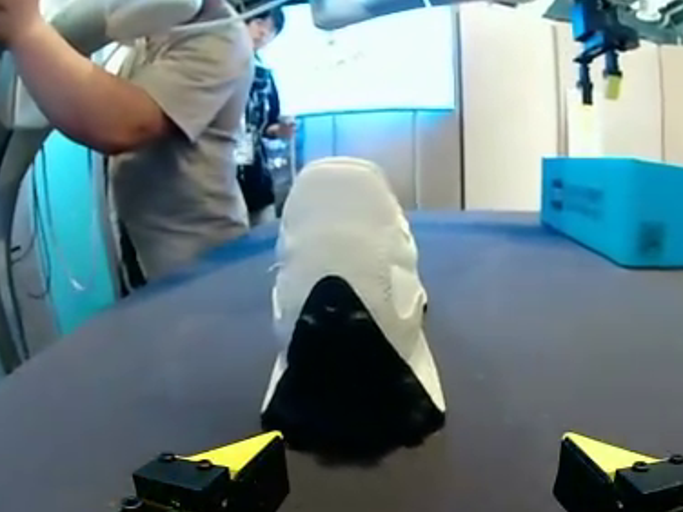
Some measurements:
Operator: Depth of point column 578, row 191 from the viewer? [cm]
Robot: 51.9 centimeters.
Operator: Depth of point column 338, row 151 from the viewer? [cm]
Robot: 207.3 centimeters.
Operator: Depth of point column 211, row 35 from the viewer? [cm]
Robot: 57.7 centimeters.
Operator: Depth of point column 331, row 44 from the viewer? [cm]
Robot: 176.9 centimeters.
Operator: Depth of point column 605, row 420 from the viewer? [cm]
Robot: 14.2 centimeters.
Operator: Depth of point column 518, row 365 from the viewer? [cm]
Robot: 21.0 centimeters.
